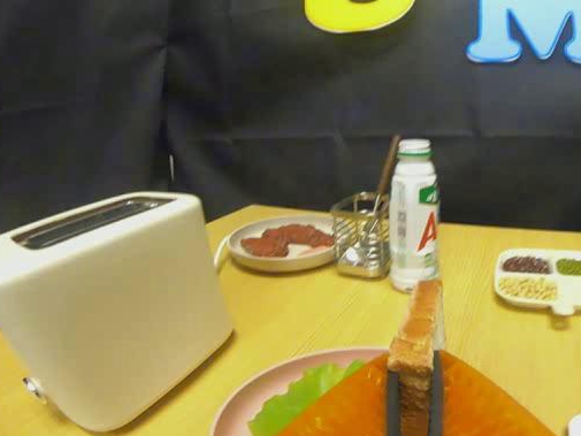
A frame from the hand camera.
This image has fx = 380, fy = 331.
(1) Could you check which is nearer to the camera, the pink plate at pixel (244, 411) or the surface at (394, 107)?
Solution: The pink plate at pixel (244, 411)
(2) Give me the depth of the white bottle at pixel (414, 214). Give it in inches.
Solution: 16.1 in
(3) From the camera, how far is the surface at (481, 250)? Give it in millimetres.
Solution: 522 mm
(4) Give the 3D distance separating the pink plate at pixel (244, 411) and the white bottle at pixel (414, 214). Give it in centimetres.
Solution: 29.7 cm
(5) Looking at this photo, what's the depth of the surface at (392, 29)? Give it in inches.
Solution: 27.8 in
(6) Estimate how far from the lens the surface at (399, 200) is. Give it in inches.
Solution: 16.3 in
